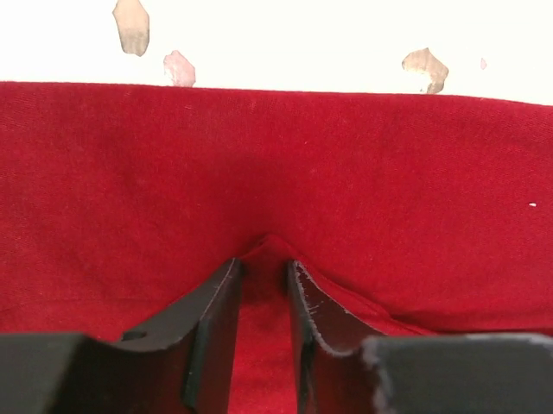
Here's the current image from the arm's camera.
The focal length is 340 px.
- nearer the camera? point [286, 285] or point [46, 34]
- point [46, 34]
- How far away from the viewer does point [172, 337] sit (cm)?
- approximately 6.8 cm
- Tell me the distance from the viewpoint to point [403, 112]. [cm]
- approximately 13.6 cm
